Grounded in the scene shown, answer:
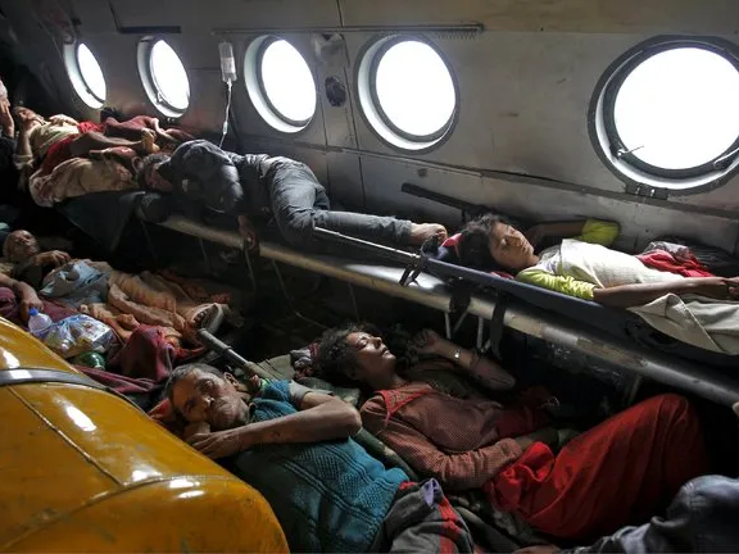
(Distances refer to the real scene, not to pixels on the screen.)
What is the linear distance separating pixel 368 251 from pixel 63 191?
3.53 m

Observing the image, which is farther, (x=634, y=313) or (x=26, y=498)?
(x=634, y=313)

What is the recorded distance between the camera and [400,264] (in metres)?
3.05

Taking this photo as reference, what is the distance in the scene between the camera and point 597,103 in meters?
2.58

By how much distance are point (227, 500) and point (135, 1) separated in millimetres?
4929

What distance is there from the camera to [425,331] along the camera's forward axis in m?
3.09

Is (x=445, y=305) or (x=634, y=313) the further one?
(x=445, y=305)

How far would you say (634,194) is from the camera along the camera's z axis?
105 inches

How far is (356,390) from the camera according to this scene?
2771 mm

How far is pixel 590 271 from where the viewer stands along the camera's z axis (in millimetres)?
2455

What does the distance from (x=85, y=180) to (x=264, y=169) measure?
2089 mm

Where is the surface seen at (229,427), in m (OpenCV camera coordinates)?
(-0.72, 0.77, 2.46)

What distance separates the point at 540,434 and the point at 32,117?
6.58 metres

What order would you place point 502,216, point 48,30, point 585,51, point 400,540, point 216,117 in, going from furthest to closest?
point 48,30 > point 216,117 > point 502,216 > point 585,51 > point 400,540

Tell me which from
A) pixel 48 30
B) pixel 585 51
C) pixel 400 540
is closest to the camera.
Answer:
pixel 400 540

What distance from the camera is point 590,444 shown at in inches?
82.5

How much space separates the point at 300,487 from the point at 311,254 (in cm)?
163

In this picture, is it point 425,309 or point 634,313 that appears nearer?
point 634,313

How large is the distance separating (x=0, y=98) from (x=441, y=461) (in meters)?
6.35

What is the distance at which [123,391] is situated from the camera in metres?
3.09

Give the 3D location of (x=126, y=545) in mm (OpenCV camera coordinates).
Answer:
(-492, 544, 975)

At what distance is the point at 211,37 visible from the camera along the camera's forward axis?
4.12m

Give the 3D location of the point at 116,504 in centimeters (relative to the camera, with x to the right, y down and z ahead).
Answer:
(-53, 48, 102)
